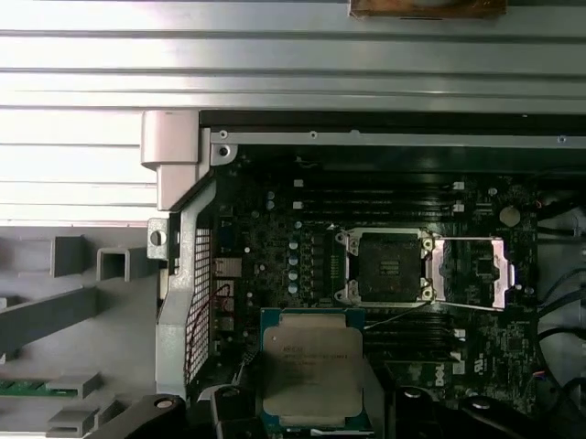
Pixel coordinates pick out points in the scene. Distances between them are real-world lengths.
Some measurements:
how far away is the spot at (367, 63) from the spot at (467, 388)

Approx. 34 cm

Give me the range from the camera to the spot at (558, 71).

Approx. 37 cm

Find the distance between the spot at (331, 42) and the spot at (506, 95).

Approx. 19 cm

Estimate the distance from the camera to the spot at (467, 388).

Approx. 34 cm

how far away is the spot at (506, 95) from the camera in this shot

Approx. 37 cm

